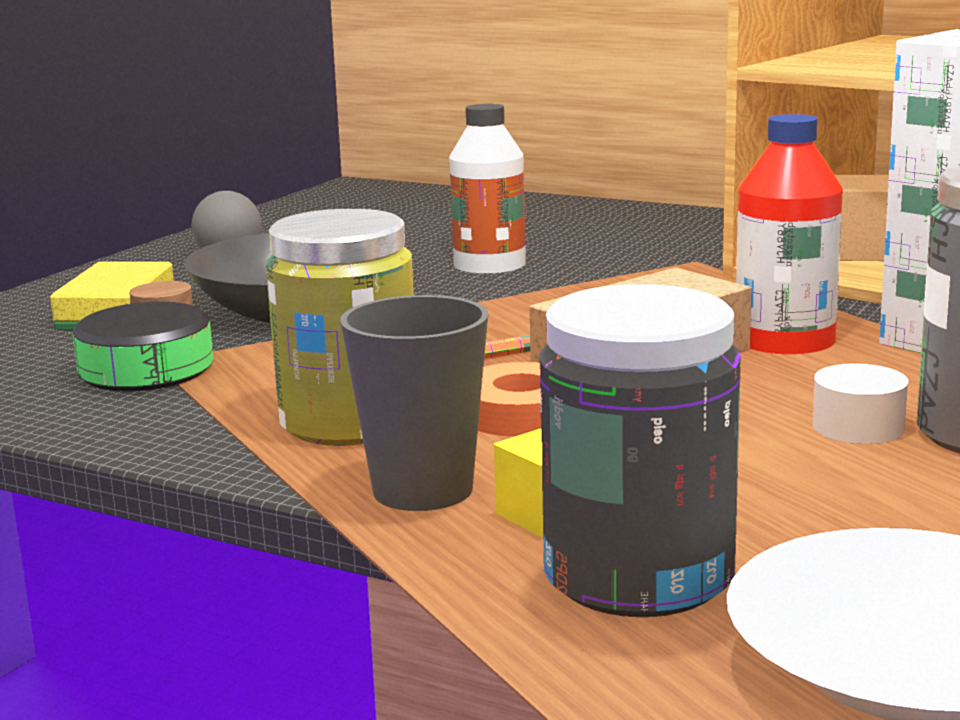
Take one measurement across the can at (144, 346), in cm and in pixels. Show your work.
Real span: about 8.2 cm
Edges: (75, 354), (210, 339)
Span in pixels = sqrt((210 - 75)^2 + (354 - 339)^2) = 136 px
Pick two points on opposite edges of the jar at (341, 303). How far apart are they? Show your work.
Real span: about 13.2 cm
Edges: (336, 209), (349, 445)
Span in pixels = sqrt((349 - 336)^2 + (445 - 209)^2) = 236 px
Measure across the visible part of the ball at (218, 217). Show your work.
Real span: about 5.3 cm
Edges: (192, 224), (256, 208)
Span in pixels = sqrt((256 - 192)^2 + (224 - 208)^2) = 66 px
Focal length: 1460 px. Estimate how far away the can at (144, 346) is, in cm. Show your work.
Distance = focal length * real span / span in pixels = 1460 * 8.2 / 136 = 88.0 cm
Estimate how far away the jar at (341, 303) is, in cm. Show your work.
Distance = focal length * real span / span in pixels = 1460 * 13.2 / 236 = 81.7 cm
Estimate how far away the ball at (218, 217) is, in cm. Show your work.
Distance = focal length * real span / span in pixels = 1460 * 5.3 / 66 = 117.2 cm
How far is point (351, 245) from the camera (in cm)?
76.2
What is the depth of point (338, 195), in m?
1.43
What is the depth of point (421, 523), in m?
0.70
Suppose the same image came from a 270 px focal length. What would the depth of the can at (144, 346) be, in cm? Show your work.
Distance = focal length * real span / span in pixels = 270 * 8.2 / 136 = 16.3 cm
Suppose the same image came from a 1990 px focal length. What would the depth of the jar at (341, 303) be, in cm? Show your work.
Distance = focal length * real span / span in pixels = 1990 * 13.2 / 236 = 111.3 cm
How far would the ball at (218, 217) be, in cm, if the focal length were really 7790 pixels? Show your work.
Distance = focal length * real span / span in pixels = 7790 * 5.3 / 66 = 625.6 cm
